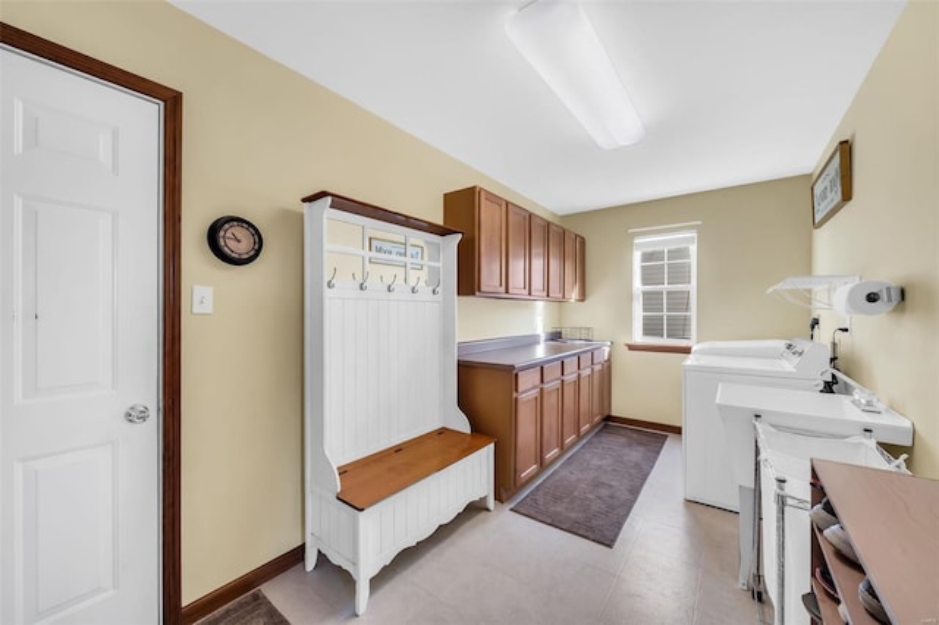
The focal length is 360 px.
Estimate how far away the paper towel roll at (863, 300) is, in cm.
145.9
